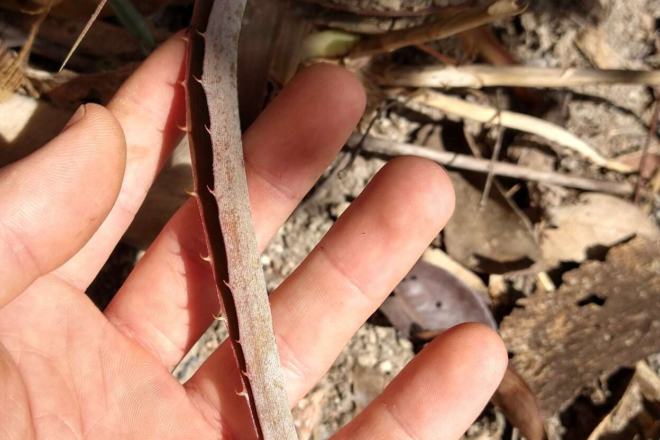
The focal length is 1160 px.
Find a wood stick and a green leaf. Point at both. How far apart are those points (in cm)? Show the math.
Wood stick: pixel (488, 164), depth ≈ 27.1 cm
Green leaf: pixel (126, 12), depth ≈ 25.1 cm
Difference across the image ≈ 8.8 cm
Depth difference = 27.1 - 25.1 = 2.0 cm
Total distance = √(difference across the image² + depth difference²) = √(8.8² + 2.0²) = 9.0 cm
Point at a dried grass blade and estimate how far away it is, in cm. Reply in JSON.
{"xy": [518, 125], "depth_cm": 27.3}
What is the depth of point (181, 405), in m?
0.23
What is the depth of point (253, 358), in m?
0.21
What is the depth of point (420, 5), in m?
0.25
